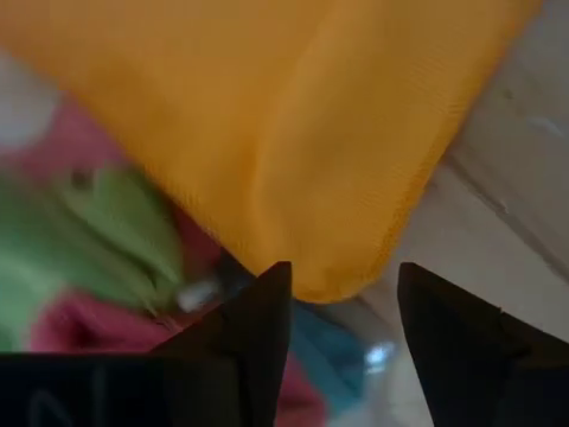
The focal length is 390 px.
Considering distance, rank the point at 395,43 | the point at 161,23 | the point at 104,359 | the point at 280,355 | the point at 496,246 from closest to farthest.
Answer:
the point at 104,359 → the point at 280,355 → the point at 395,43 → the point at 496,246 → the point at 161,23

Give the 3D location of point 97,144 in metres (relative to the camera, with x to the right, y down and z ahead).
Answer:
(-0.081, -0.030, 0.174)

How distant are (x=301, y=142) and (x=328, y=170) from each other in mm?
14

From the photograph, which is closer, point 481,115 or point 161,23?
point 481,115

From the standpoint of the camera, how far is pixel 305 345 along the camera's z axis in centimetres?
19.0

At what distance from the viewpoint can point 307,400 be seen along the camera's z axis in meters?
0.182

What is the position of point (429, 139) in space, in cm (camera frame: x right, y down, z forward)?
(5.0, -2.5, 12.8)

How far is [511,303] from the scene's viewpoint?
0.149 meters

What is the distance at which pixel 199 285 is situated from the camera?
0.167 m

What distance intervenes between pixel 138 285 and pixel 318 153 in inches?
3.37

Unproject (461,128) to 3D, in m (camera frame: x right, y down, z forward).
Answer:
(0.062, -0.029, 0.129)

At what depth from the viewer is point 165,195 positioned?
0.173m

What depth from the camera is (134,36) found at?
0.557 feet

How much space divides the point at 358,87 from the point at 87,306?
0.125 m

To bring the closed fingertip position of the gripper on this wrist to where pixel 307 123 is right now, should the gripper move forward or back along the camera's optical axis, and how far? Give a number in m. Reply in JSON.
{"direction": "forward", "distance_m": 0.032}

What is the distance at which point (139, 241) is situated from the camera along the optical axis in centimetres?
15.7

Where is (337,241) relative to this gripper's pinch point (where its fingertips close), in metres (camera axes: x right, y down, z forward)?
(0.001, -0.009, 0.045)

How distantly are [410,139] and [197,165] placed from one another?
0.292 ft

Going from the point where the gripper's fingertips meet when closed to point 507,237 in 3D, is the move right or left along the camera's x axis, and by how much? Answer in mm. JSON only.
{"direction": "right", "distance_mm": 64}

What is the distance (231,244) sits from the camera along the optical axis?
17.2 cm

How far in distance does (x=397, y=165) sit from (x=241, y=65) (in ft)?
0.235

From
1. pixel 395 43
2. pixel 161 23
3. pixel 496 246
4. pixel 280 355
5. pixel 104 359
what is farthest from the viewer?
pixel 161 23

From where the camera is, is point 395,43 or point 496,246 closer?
point 395,43

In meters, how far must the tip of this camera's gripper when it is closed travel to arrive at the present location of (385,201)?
0.045

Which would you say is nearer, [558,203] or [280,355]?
[280,355]

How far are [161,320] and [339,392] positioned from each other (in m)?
0.099

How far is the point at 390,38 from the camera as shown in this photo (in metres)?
0.120
